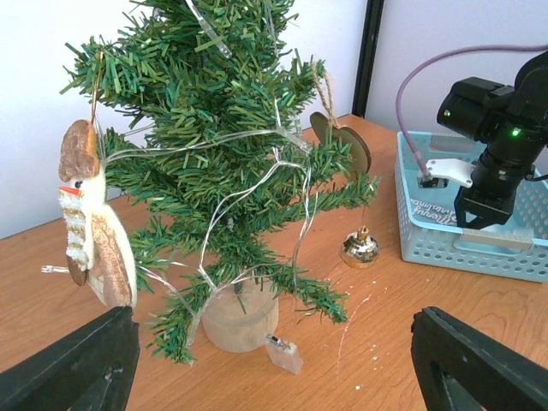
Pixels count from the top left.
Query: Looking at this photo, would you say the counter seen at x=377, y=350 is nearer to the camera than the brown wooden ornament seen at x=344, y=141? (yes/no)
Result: no
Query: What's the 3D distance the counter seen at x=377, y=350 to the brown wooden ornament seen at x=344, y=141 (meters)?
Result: 0.259 m
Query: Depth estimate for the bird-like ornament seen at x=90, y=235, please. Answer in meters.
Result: 0.189 m
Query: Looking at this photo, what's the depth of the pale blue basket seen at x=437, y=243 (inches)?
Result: 17.8 in
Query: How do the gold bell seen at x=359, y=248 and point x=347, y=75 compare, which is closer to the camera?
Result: the gold bell seen at x=359, y=248
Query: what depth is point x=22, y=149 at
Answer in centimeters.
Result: 53.3 cm
